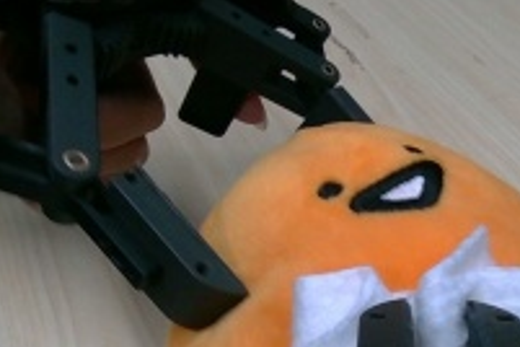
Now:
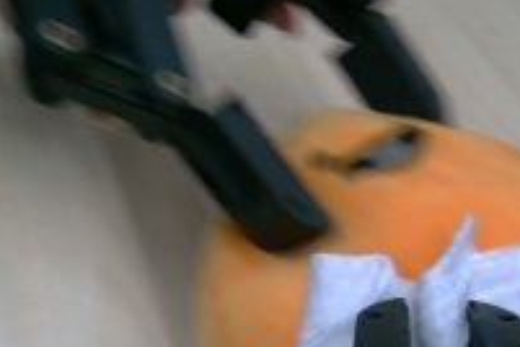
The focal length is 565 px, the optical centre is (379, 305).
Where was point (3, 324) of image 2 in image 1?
out of view
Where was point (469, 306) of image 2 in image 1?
moved
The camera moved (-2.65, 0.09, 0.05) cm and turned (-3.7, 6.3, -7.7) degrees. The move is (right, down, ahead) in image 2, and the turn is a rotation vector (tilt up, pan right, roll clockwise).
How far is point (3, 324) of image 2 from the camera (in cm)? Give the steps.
Same point in image 1: out of view, so can't triangulate
Depth ~ 17.9 cm
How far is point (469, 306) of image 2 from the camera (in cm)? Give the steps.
Same point in image 1: it moved, so can't triangulate
Depth ~ 9.9 cm
